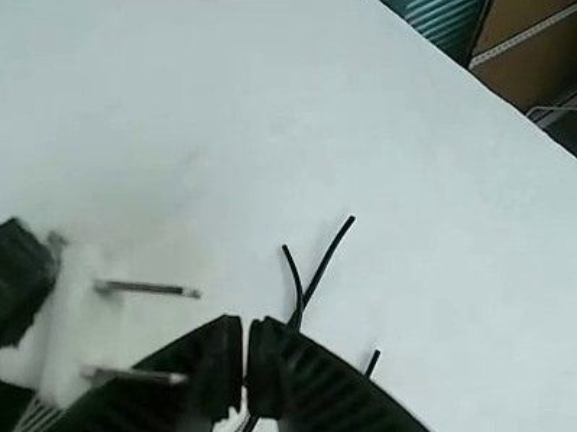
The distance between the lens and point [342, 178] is 45.4 cm.
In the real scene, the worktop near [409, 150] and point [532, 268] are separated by 11.7 cm, point to point.
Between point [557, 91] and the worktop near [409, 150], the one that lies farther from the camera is point [557, 91].
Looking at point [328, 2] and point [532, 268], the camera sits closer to point [532, 268].
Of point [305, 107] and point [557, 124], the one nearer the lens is point [305, 107].
